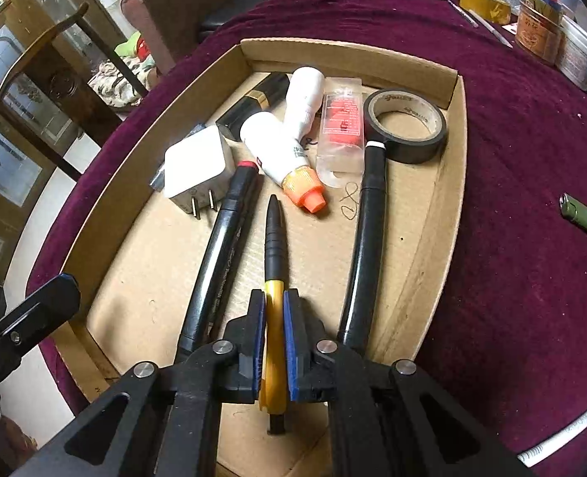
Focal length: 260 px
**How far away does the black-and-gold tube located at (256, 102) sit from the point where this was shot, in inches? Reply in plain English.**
The z-distance from the camera to the black-and-gold tube located at (256, 102) is 6.9 in.

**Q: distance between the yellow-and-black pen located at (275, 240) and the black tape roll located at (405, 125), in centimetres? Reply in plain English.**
distance from the yellow-and-black pen located at (275, 240) to the black tape roll located at (405, 125) is roughly 12.2 cm

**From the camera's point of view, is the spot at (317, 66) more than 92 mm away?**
yes

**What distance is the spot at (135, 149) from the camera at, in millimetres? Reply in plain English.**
The estimated depth of the spot at (135, 149) from the camera is 160 mm.

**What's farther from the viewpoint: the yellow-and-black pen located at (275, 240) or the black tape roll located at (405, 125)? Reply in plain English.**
Between the yellow-and-black pen located at (275, 240) and the black tape roll located at (405, 125), the one lying at greater depth is the black tape roll.

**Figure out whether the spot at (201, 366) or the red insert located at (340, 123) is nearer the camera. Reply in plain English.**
When the red insert located at (340, 123) and the spot at (201, 366) are compared by distance to the camera, the closer is the spot at (201, 366).

